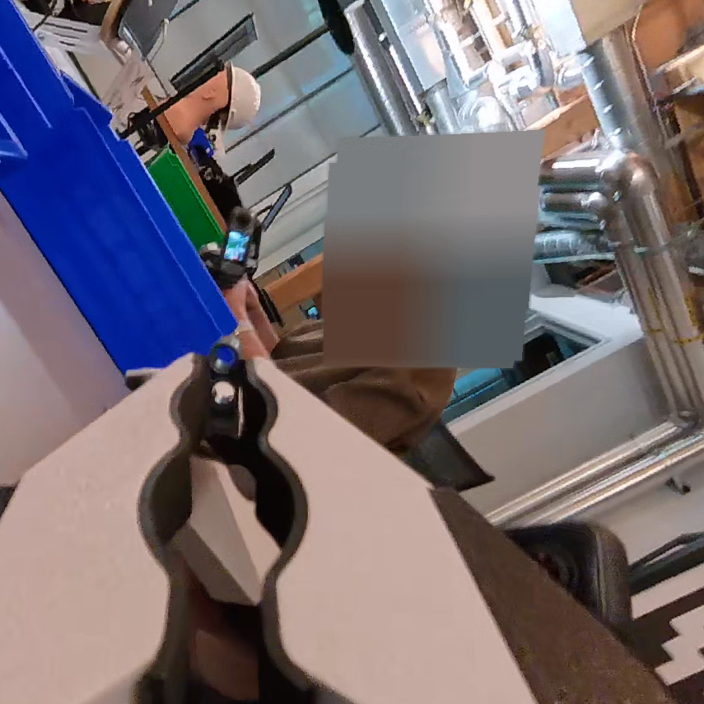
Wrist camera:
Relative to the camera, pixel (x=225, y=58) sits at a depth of 227.5 centimeters.
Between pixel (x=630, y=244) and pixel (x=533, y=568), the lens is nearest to pixel (x=533, y=568).
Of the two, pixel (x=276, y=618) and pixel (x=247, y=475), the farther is pixel (x=247, y=475).
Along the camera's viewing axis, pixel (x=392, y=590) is 8.0 centimeters out.
